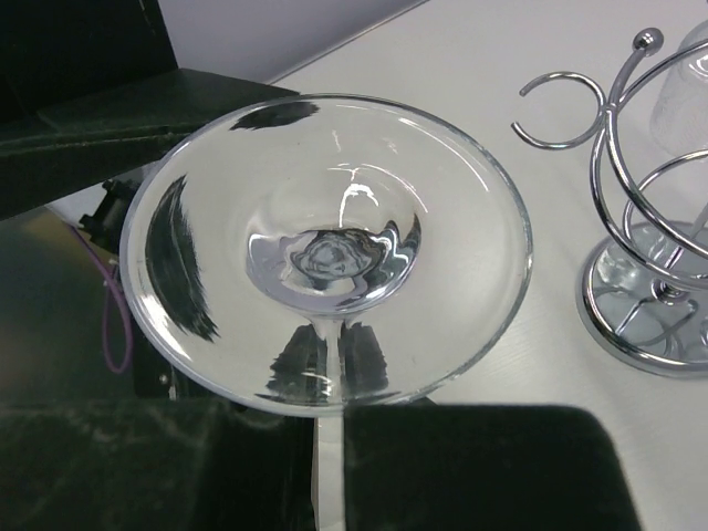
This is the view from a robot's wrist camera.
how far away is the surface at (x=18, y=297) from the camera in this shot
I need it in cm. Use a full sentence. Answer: The surface at (x=18, y=297) is at a depth of 70.2 cm.
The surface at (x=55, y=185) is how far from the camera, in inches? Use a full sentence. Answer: From where the picture was taken, the surface at (x=55, y=185) is about 4.3 in away.
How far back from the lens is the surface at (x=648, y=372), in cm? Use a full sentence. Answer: The depth of the surface at (x=648, y=372) is 37.8 cm.
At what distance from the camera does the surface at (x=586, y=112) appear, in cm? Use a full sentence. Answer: The surface at (x=586, y=112) sits 49.6 cm from the camera.
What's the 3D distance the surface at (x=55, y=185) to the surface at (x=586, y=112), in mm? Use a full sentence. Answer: The surface at (x=55, y=185) and the surface at (x=586, y=112) are 540 mm apart.
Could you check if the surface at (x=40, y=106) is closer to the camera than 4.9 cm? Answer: no
